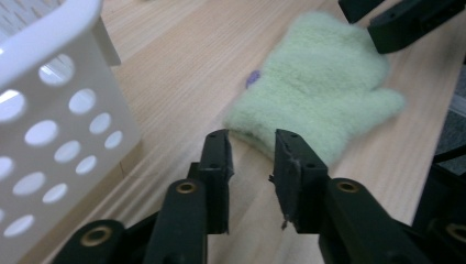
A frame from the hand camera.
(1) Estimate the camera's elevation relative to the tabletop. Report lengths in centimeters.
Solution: approximately 12.1 centimetres
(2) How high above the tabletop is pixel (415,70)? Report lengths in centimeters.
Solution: approximately 0.0 centimetres
